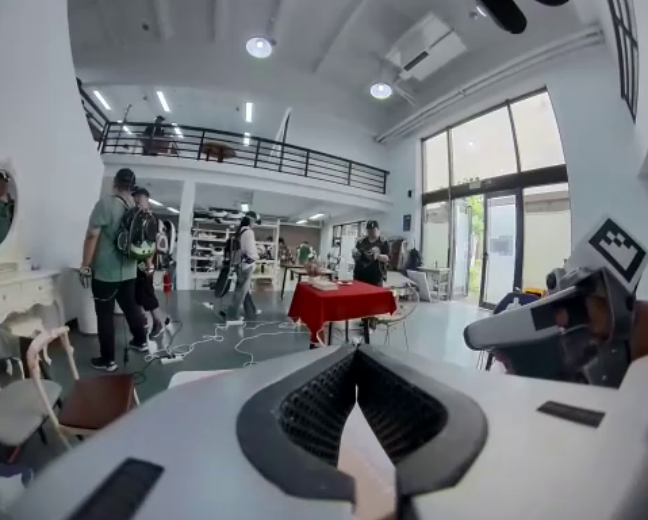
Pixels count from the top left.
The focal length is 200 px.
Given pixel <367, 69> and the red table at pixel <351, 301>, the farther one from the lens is pixel <367, 69>.
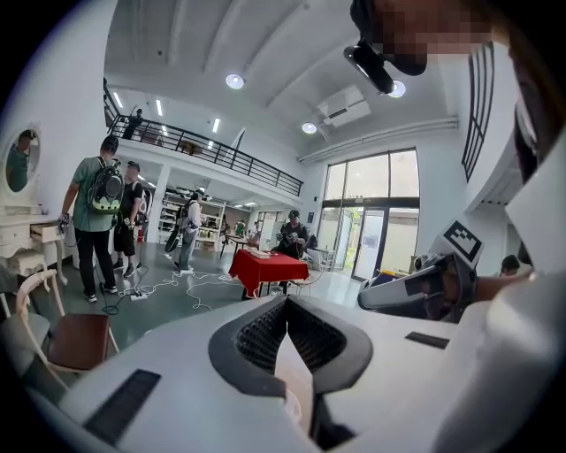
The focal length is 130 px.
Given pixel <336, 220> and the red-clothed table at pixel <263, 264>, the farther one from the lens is pixel <336, 220>.
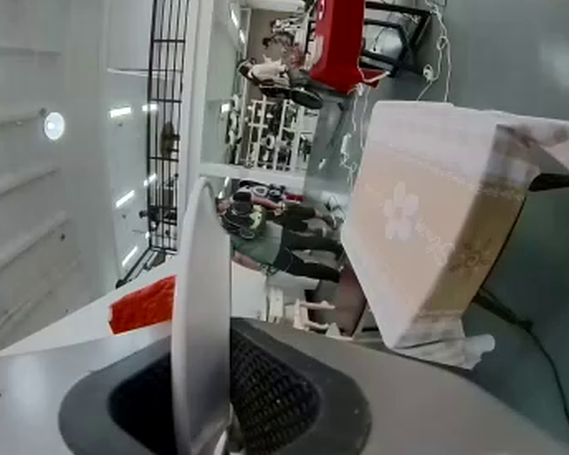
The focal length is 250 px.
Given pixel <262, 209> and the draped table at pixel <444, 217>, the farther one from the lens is pixel <262, 209>.
